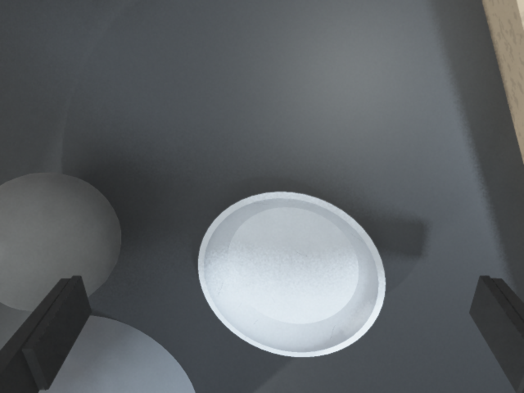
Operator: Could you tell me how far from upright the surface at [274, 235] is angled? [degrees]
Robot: ~90 degrees
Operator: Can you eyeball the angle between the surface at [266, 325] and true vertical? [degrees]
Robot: ~46 degrees
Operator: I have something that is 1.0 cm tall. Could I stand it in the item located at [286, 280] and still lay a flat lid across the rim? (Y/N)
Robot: N
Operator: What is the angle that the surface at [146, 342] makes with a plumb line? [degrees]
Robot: ~7 degrees
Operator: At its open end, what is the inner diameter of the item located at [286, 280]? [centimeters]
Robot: ~5.1 cm
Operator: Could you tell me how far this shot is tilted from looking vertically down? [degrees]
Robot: ~25 degrees
